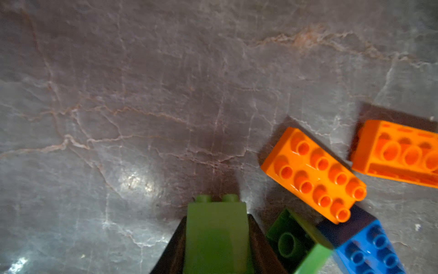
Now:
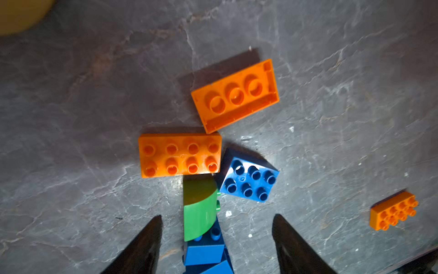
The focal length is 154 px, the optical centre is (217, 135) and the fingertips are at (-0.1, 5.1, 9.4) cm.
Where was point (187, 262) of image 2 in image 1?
out of view
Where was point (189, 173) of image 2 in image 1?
[314, 204]
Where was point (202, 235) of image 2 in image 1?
out of view
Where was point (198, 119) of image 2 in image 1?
[345, 151]
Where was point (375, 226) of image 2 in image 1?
out of view
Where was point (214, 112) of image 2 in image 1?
[383, 156]
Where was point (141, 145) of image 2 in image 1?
[295, 138]
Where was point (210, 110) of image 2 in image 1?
[379, 151]
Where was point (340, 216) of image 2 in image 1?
out of view
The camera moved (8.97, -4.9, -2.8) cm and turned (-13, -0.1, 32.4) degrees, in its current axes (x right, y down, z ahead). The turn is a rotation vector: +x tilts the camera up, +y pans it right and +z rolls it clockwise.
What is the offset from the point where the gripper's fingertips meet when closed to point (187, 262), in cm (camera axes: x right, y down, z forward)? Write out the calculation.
Same point in image 1: out of view, so can't triangulate
Depth by eye ≈ 12.7 cm
Right of the camera ≈ -2.5 cm
Down from the camera ≈ 9.8 cm
From the fingertips = (right, down, depth) - fingertips = (-2.5, 9.8, 12.7) - (-0.1, 5.1, 9.4) = (-2.4, 4.7, 3.3) cm
Is that point where the fingertips would close? no
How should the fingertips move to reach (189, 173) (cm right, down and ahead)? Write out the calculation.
Same point in image 1: (314, 204)
Lens distortion: small
Without the rotation = (314, 204) rotated by (13, 0.1, -32.4) degrees = (323, 108)
Shift in x = 323 - 189 = 134 px
Pixels from centre = 323 - 217 = 106 px
Depth = (focal length × move right - pixels from centre × move ahead) / shift = (154 × 8.97 - 106 × (-2.8)) / 134 = (1381.38 - (-296.8)) / 134 = 1678.18 / 134 = 12.5 cm
Right of the camera ≈ -2.3 cm
Down from the camera ≈ 2.9 cm
From the fingertips = (right, down, depth) - fingertips = (-2.3, 2.9, 12.5) - (-0.1, 5.1, 9.4) = (-2.2, -2.2, 3.1) cm
Is that point where the fingertips would close? no
